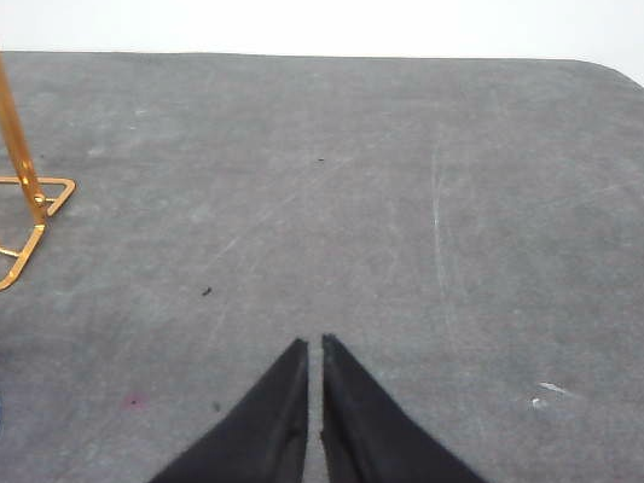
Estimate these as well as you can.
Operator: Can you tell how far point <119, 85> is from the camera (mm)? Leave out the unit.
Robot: 583
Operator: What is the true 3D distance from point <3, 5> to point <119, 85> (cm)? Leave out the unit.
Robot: 20.8
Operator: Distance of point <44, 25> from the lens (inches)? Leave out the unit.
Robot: 25.9
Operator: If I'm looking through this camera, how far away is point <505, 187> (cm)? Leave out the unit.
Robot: 42.6
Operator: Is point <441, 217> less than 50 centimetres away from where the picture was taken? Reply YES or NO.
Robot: YES
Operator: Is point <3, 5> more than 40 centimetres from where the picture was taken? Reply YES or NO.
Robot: YES
